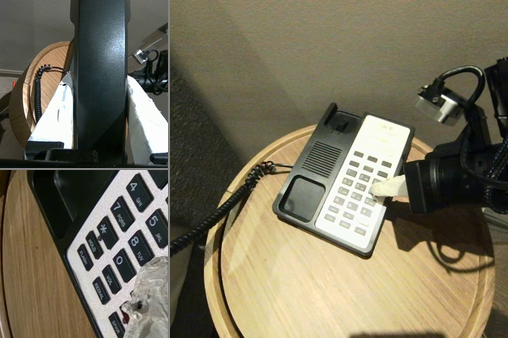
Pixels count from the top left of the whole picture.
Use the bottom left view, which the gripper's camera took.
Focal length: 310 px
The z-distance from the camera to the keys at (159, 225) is 13.3 centimeters.
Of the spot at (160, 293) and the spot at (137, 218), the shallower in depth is the spot at (160, 293).
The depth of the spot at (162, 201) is 13.3 centimeters.
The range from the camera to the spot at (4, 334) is 33.3 centimeters.
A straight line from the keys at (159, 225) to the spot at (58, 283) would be 15.1 centimeters long.
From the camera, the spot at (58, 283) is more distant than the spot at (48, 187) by 3.7 centimeters.
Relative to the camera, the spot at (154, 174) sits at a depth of 13.4 centimeters.
